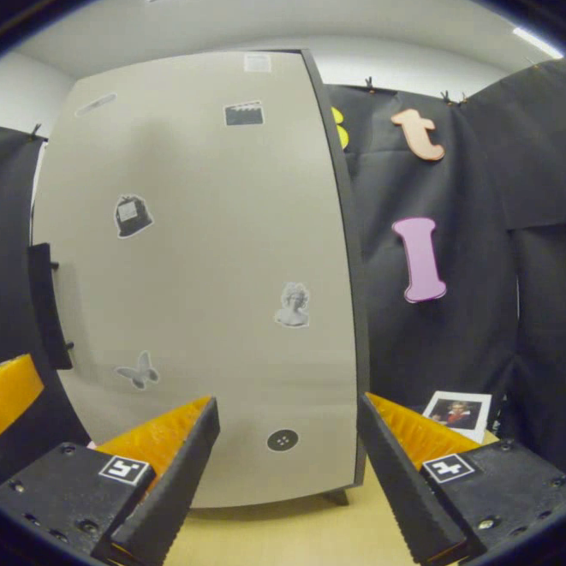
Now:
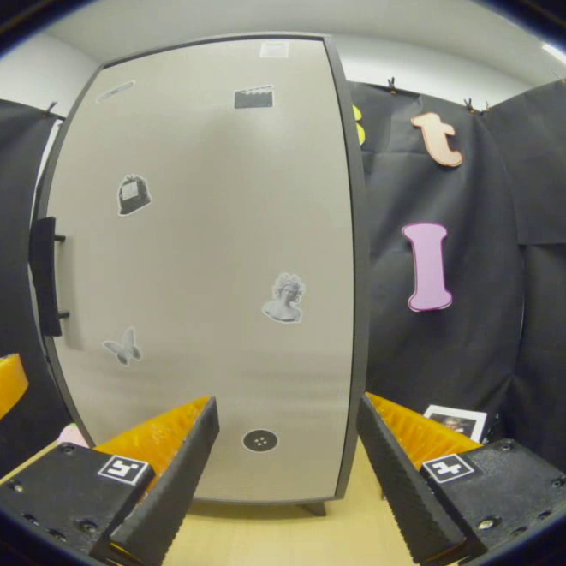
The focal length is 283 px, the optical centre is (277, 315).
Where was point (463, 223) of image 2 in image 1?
[451, 214]
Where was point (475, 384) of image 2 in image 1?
[479, 367]
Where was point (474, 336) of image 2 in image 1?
[472, 322]
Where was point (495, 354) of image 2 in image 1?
[493, 338]
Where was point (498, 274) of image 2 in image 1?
[489, 260]
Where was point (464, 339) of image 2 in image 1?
[462, 327]
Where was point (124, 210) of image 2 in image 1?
moved
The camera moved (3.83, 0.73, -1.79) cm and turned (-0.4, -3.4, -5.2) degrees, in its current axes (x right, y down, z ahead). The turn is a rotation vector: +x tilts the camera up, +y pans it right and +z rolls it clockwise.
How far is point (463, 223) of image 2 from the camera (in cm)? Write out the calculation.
In image 1: (451, 214)
Lens distortion: too large to triangulate
Estimated depth ≈ 64.7 cm
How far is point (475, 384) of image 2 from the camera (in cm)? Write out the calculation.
In image 1: (479, 367)
Lens distortion: too large to triangulate
Estimated depth ≈ 71.1 cm
